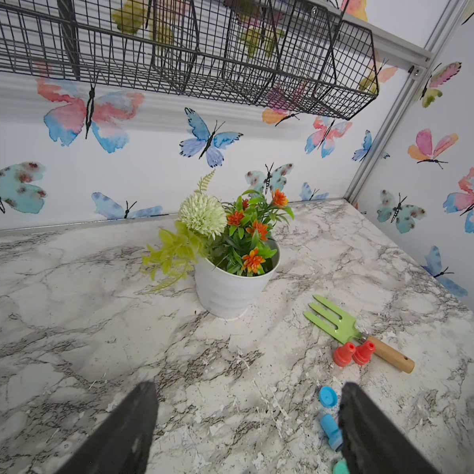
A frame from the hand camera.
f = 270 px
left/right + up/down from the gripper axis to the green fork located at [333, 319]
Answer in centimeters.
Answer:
right 16.2 cm, down 25.0 cm
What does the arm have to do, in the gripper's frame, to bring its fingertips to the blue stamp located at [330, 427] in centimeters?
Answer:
right 11.1 cm, down 27.1 cm, forward 14.4 cm
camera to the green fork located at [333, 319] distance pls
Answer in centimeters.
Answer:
48.6 cm
